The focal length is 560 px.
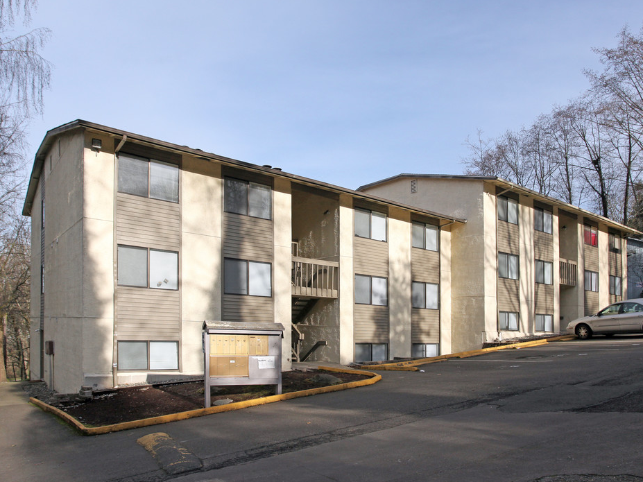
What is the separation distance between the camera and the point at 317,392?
44.0 ft

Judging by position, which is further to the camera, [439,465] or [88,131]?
[88,131]

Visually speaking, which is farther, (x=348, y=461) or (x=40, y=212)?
(x=40, y=212)

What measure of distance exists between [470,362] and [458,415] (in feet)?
28.6

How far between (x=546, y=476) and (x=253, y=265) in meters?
13.5

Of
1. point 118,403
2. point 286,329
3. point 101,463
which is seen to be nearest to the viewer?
point 101,463

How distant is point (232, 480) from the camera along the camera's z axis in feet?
22.5

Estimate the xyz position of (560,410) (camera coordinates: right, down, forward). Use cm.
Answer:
(405, 288, 938)

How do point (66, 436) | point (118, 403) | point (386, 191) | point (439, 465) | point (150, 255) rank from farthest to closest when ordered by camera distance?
point (386, 191), point (150, 255), point (118, 403), point (66, 436), point (439, 465)

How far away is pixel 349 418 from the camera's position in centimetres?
1020

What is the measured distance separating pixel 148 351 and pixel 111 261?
2720 millimetres

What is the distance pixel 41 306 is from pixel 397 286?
1418cm

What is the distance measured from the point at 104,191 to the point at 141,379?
5244 millimetres

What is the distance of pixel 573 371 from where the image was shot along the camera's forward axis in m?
13.6

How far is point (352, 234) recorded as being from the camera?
22.2 meters

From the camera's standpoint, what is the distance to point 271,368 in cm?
1293

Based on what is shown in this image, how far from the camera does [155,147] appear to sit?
1605 centimetres

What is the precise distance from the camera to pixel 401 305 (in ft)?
79.1

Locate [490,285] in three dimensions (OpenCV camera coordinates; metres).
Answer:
(7.99, 2.10, 26.25)

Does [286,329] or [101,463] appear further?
[286,329]

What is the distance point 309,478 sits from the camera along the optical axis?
21.9 ft

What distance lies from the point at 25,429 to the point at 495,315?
2079 cm

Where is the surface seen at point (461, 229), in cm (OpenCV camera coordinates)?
(684, -54, 2705)
